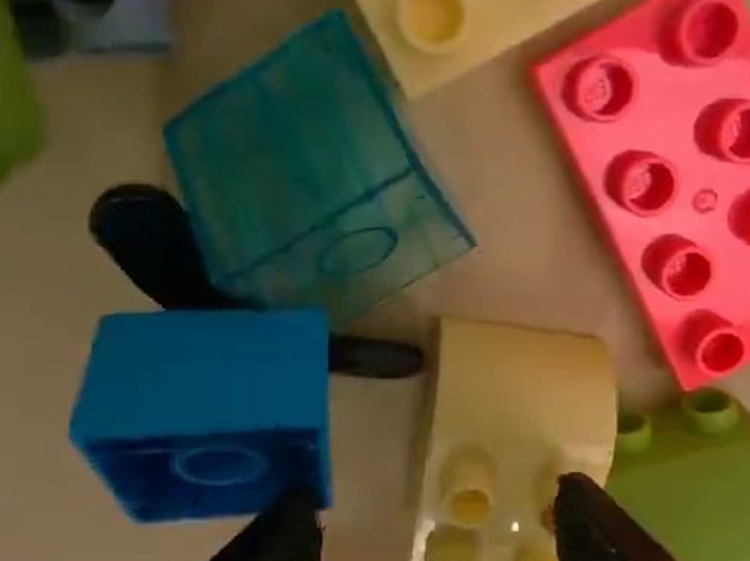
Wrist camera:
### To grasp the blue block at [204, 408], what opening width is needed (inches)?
Looks like 1.4 inches.

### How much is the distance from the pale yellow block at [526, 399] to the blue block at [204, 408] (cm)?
Around 5.0 centimeters, point to point.

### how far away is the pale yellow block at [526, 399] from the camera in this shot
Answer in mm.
Roughly 96 millimeters.

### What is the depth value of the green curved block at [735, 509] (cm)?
9.9 centimeters.

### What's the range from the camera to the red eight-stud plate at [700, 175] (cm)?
That's 9.1 centimeters.

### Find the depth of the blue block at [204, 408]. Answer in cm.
7.9 centimeters or so.

